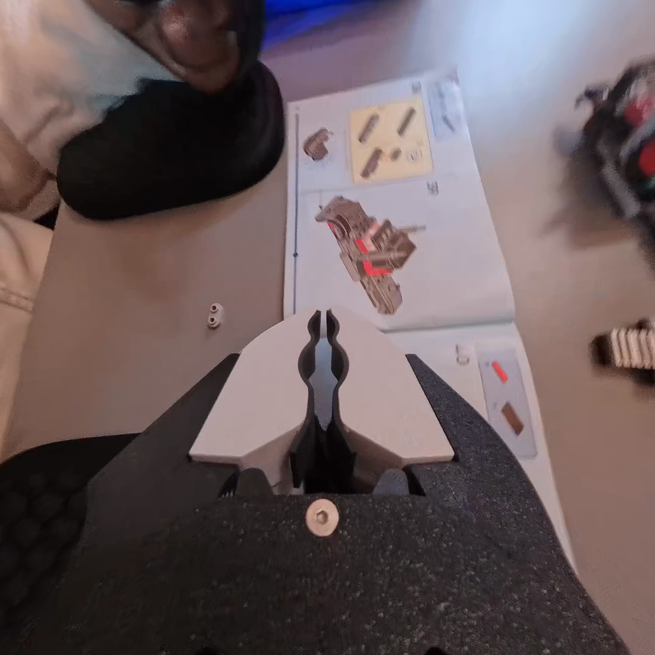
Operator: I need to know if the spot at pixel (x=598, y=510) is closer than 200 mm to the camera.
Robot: Yes.
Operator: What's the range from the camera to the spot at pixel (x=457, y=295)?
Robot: 15.5 cm.
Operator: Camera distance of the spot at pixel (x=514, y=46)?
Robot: 20.1 cm.
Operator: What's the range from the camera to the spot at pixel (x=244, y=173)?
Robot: 19.5 cm.
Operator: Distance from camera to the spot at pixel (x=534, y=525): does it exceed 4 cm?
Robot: Yes.
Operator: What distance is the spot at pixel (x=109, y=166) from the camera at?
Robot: 20.4 cm.
